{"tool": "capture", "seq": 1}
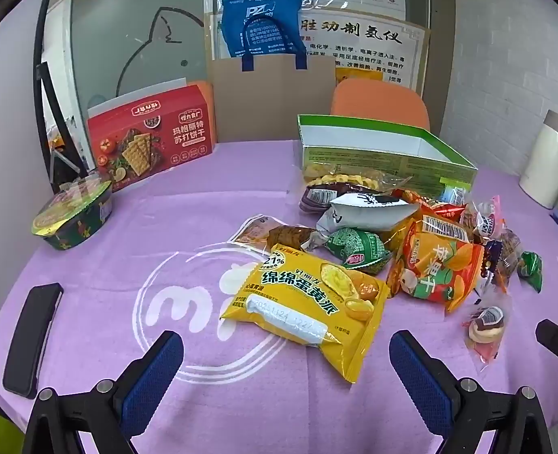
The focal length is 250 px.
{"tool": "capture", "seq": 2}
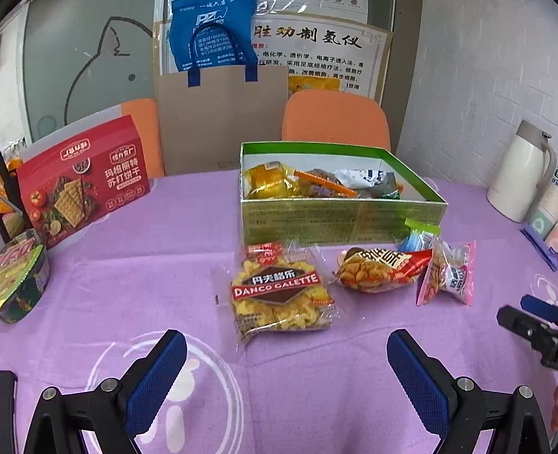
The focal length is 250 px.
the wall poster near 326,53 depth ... 83.2 centimetres.
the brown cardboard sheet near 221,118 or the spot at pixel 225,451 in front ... The spot at pixel 225,451.
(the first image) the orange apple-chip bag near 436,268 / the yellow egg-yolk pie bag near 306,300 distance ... 12.1 centimetres.
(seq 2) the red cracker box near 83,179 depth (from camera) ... 30.5 centimetres.
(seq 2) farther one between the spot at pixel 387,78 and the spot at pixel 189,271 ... The spot at pixel 387,78.
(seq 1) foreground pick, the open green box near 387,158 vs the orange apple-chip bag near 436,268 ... The orange apple-chip bag.
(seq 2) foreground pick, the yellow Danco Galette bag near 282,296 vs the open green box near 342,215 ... The yellow Danco Galette bag.
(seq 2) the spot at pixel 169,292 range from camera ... 24.0 centimetres.
